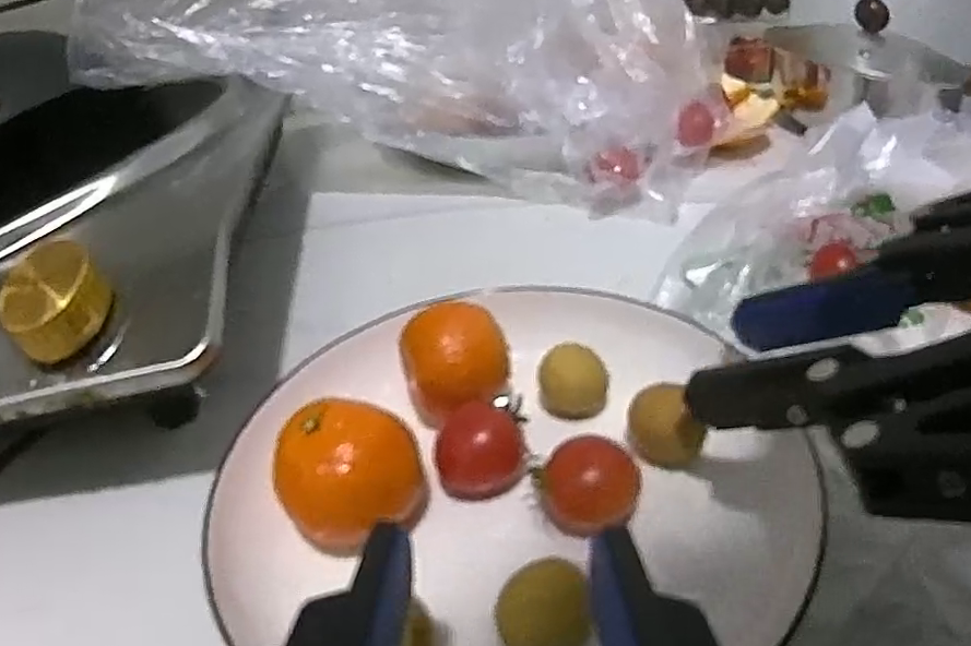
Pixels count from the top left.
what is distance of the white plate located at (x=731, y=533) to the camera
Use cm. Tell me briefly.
18.2 cm from the camera.
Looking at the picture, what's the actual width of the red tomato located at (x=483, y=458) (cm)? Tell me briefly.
My estimate is 2.7 cm.
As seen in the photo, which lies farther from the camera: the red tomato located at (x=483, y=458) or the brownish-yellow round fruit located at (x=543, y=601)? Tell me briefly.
The red tomato is the more distant one.
